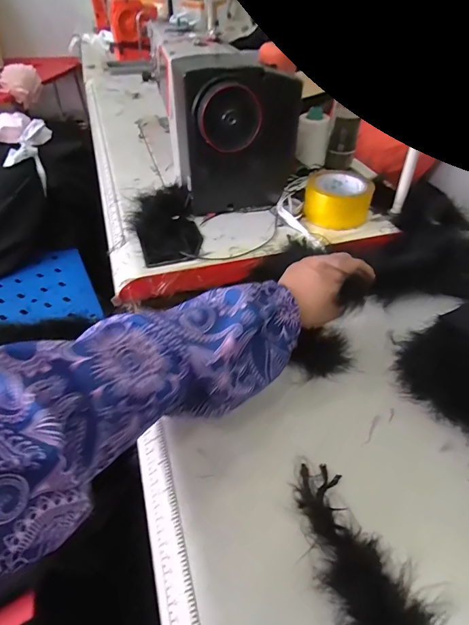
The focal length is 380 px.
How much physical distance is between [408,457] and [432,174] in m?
0.92

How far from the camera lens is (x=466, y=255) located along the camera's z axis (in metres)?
0.53

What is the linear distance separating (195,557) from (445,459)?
0.23 metres

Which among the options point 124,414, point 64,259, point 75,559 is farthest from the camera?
point 64,259

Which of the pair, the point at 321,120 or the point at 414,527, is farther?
the point at 321,120

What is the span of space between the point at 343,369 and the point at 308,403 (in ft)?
0.20

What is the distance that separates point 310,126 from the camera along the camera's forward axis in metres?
0.75

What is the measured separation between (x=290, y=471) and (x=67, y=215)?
3.388 ft

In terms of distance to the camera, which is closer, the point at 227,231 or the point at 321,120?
the point at 227,231

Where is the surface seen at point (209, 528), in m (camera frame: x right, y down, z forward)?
(-0.020, 0.172, 0.301)

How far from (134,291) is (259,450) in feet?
0.96

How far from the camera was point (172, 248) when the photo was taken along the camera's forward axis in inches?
22.55

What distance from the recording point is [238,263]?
561 millimetres

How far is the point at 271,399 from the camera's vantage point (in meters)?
0.38

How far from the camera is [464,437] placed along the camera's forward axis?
353 millimetres

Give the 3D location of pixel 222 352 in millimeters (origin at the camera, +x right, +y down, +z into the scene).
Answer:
(-9, 32, 295)

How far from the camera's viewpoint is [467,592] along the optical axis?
271mm

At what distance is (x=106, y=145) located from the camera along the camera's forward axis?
0.88 metres

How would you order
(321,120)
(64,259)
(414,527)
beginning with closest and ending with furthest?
1. (414,527)
2. (321,120)
3. (64,259)

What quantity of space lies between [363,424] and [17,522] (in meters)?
0.29

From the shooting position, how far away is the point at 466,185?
99.5cm

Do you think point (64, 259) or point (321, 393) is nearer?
point (321, 393)

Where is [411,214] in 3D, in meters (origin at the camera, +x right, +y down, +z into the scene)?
(0.304, -0.169, 0.650)
